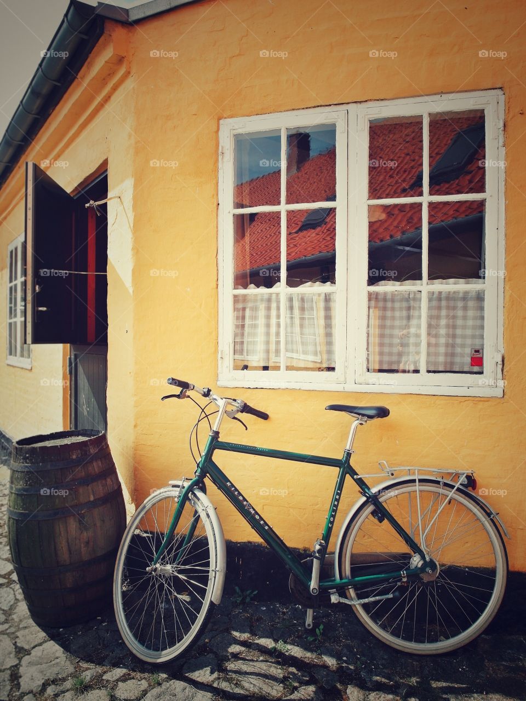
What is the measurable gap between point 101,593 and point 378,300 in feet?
8.61

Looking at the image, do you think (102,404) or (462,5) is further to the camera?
(102,404)

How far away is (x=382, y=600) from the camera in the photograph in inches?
100

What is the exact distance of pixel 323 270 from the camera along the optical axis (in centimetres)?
309

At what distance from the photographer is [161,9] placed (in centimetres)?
317

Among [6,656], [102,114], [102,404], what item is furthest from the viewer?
[102,404]

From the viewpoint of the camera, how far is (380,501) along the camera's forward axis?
2500mm

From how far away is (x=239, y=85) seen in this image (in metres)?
3.08

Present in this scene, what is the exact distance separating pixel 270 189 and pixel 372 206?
0.78 meters

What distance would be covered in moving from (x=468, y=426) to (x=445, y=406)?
185mm

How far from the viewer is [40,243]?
3.89m

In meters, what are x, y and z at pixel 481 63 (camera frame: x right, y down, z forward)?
(1.37, -1.80, 2.68)

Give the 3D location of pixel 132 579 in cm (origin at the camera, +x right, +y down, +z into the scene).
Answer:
(-97, 169, 316)

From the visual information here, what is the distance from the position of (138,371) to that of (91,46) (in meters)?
2.67

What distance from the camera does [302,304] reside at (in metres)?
3.07

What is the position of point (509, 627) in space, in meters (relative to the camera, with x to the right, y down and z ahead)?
(1.51, 1.69, 2.61)

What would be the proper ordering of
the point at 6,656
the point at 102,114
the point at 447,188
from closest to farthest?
the point at 6,656
the point at 447,188
the point at 102,114

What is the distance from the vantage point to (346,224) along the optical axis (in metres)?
2.90

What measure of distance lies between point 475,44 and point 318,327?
2024 mm

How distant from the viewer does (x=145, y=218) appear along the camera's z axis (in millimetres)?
3283

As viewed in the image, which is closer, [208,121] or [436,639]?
[436,639]

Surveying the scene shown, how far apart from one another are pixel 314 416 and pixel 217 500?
97 centimetres
